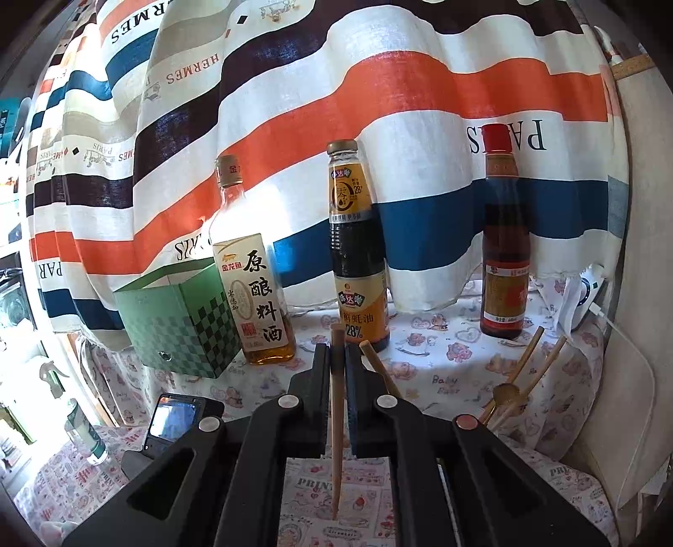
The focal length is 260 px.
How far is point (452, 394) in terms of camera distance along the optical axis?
260mm

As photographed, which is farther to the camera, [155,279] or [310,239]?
[155,279]

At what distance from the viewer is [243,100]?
0.242 m

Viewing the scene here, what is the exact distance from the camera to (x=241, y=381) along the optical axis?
308 mm

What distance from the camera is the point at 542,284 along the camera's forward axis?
291mm

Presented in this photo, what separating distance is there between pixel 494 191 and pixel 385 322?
202 mm

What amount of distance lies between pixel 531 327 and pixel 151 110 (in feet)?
1.975

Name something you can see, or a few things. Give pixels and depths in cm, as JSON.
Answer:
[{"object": "green box", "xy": [176, 323], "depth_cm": 26.9}]

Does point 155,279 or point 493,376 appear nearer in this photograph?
point 493,376

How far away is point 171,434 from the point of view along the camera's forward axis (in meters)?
0.185

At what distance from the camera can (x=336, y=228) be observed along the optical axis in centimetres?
26.8

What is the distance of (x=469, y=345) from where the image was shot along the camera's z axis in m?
0.276

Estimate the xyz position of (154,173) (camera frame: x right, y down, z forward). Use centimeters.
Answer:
(-26.2, -15.9, 27.9)

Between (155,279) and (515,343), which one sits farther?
(155,279)

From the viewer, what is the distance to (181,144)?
284 mm

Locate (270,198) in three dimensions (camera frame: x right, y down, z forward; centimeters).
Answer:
(-8.0, -10.3, 29.4)

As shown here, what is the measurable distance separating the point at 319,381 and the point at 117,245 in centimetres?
50.2

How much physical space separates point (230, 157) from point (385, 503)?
445 mm
